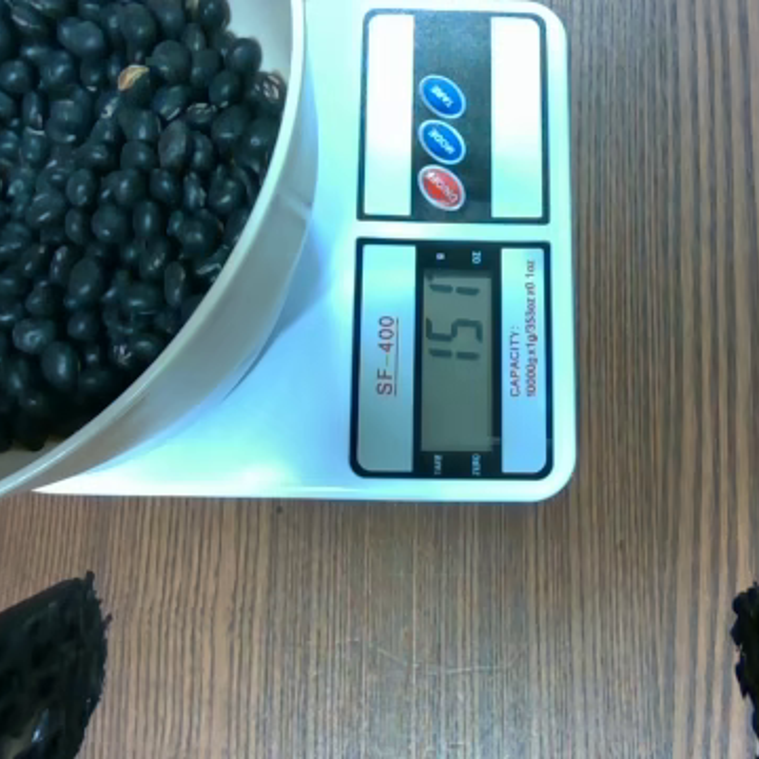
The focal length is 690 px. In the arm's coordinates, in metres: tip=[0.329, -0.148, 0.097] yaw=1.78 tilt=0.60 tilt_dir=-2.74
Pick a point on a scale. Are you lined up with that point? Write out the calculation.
Scale: pixel (401, 401)
Where the gripper would land if lowered vertically: (483, 546)
Error right in the picture ≈ -0.022 m
Error up in the picture ≈ 0.041 m
Picture right, in the arm's axes = (cos(yaw), sin(yaw)) = (cos(1.78), sin(1.78)) = (-0.208, 0.978)
Picture up, in the arm's axes = (-sin(yaw), cos(yaw)) = (-0.978, -0.208)
Move = error right × picture right + error up × picture up = -0.022 × (-0.208, 0.978) + 0.041 × (-0.978, -0.208) = (-0.036, -0.030) m
Target = tip + move = (0.329, -0.148) + (-0.036, -0.030) = (0.293, -0.178) m
Distance to move = √((-0.036)² + (-0.030)²) = 0.047 m
Lined up (within 0.02 m)? 0.047 ≥ 0.02, so no
